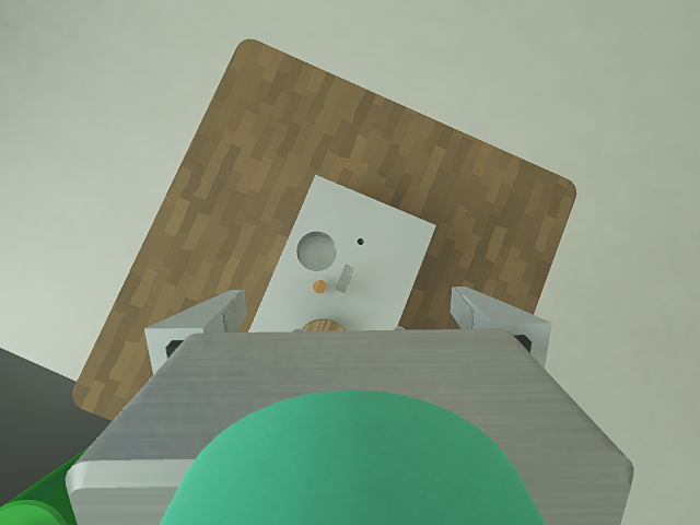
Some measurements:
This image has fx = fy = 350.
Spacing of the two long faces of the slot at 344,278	1 cm
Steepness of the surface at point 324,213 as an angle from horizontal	0 degrees
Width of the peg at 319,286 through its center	1 cm
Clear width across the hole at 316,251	4 cm
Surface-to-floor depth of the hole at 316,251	3 cm
